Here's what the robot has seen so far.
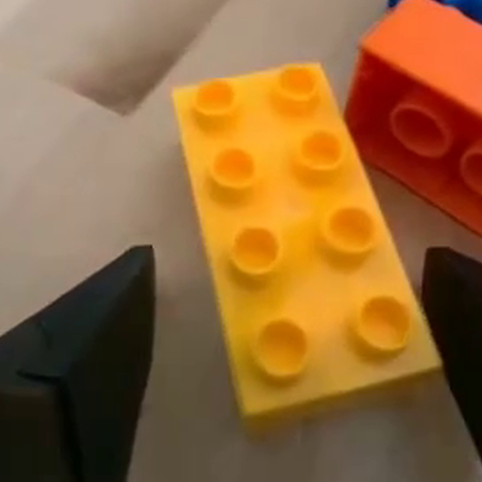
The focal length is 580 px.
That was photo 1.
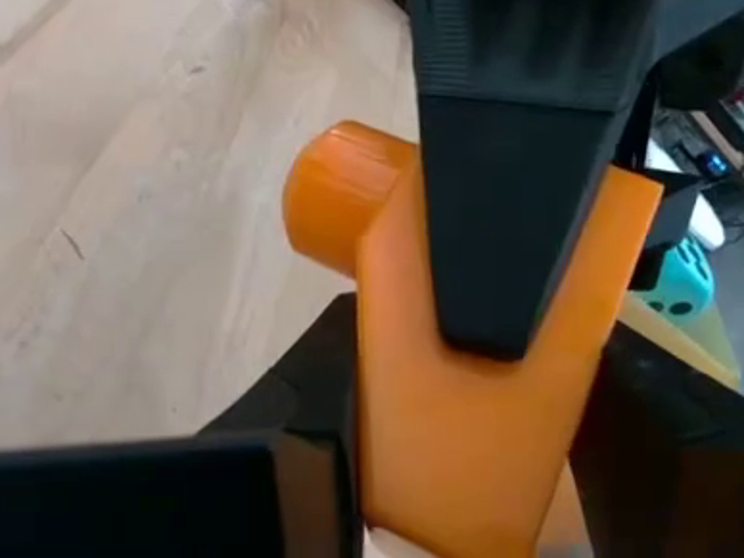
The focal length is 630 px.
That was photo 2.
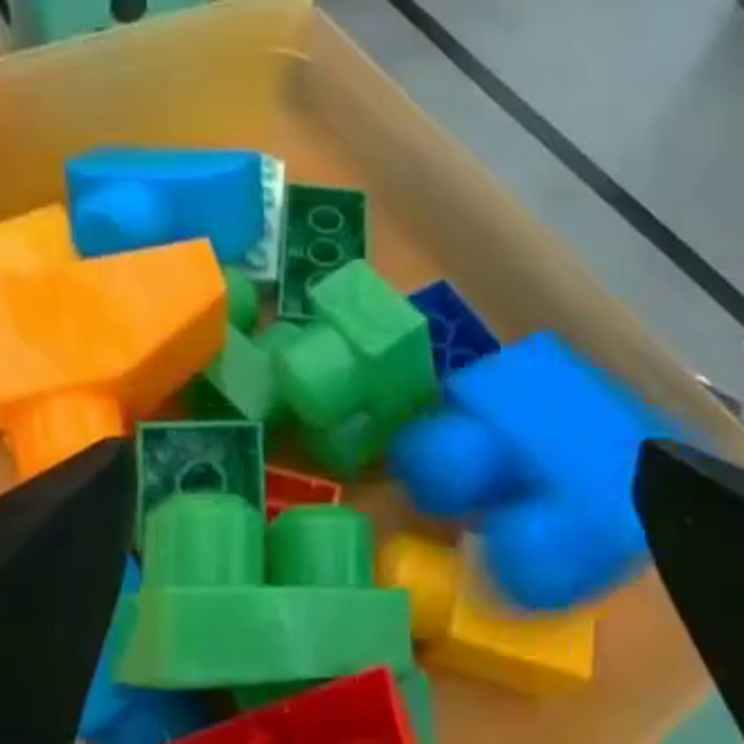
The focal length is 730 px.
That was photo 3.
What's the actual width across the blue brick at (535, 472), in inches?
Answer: Approximately 2.6 in.
